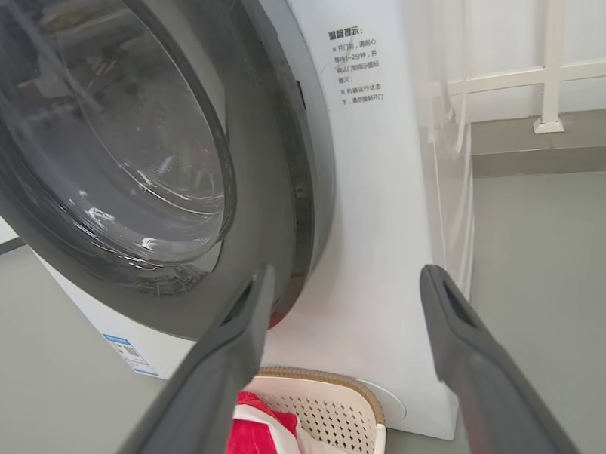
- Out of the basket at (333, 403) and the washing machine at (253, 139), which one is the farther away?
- The basket.
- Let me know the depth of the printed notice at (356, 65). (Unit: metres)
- 0.239 metres.
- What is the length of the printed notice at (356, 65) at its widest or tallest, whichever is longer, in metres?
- 0.048 metres.
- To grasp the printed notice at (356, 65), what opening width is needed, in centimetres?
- 3.1 centimetres.
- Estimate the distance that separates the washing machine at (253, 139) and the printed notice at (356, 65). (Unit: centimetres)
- 8.3 centimetres.
